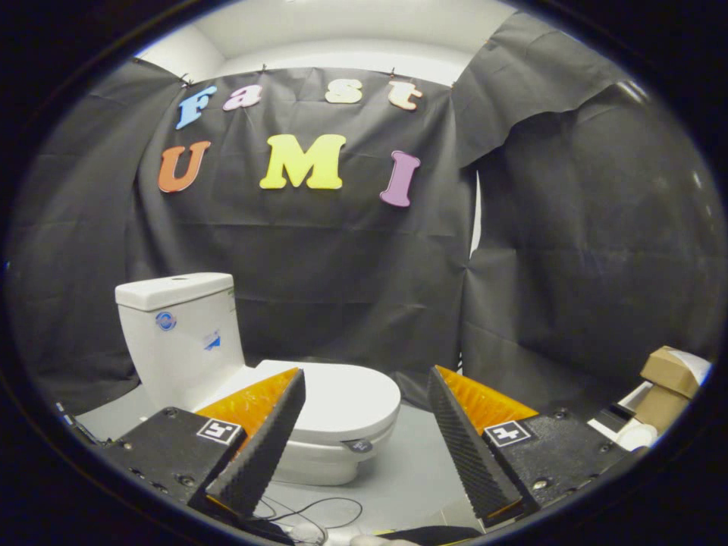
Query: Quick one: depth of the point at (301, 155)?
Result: It's roughly 1015 millimetres from the lens.
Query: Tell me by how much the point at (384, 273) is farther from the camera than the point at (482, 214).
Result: Depth difference is 187 millimetres.
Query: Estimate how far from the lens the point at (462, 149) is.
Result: About 985 millimetres.
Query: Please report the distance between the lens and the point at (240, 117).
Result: It's 899 millimetres away.
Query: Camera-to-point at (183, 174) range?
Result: 903 millimetres or so.
